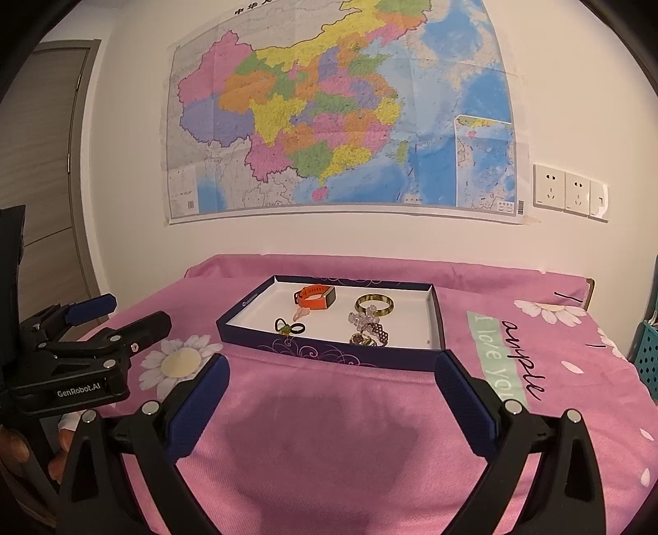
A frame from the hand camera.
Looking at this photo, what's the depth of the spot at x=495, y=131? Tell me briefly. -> The z-distance from the camera to the spot at x=495, y=131 is 34.5 centimetres.
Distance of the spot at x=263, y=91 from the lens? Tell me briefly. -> From the lens, the spot at x=263, y=91 is about 43.7 centimetres away.
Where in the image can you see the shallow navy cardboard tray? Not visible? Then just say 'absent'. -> x=329, y=354
